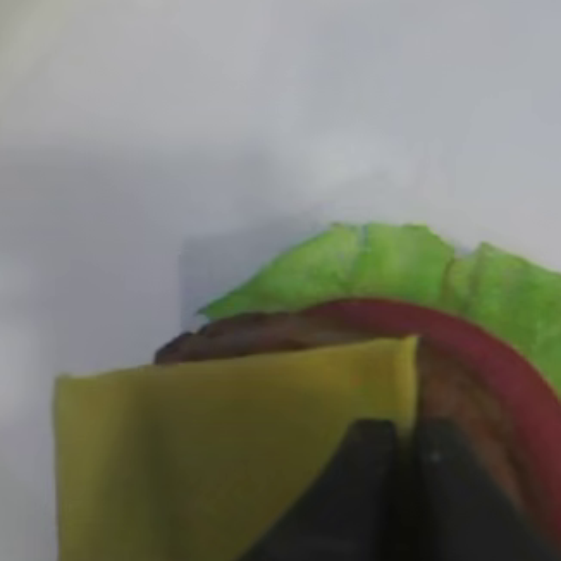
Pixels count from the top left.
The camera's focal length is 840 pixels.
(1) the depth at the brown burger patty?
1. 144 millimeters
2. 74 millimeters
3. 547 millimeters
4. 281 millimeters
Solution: 1
